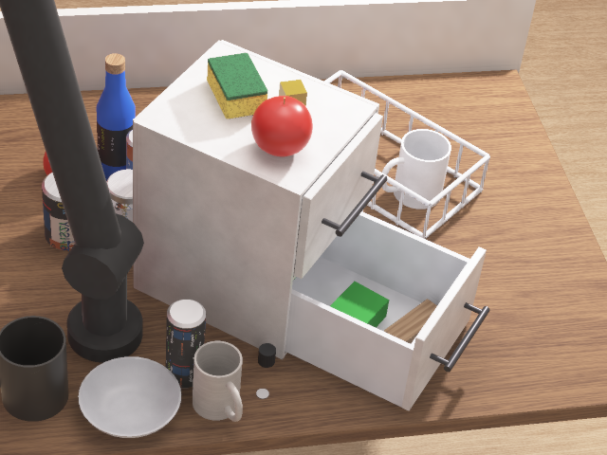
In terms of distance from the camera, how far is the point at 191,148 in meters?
1.854

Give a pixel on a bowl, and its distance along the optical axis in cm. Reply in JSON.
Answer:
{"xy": [129, 396], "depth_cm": 194.9}

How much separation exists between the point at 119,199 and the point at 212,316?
222 millimetres

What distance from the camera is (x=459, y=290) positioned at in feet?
6.374

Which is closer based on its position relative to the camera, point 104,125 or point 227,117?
point 227,117

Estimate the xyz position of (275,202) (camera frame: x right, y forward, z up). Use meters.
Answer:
(-0.037, 1.834, 0.033)

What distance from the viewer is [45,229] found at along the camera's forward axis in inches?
84.14

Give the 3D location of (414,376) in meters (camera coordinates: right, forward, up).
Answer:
(0.152, 1.916, -0.204)

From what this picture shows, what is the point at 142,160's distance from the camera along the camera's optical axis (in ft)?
6.295

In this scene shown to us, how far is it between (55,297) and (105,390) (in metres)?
0.200

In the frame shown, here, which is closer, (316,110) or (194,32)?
(316,110)

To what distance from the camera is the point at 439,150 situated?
2280 millimetres

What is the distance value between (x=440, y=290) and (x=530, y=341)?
0.156 metres

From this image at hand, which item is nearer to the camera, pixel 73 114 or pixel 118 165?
pixel 73 114

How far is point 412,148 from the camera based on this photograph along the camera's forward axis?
228.9 centimetres

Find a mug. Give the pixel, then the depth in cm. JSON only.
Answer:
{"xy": [420, 166], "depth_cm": 222.0}

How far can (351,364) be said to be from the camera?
197.2 cm

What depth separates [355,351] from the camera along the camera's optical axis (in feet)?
6.400

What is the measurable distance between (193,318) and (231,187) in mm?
187
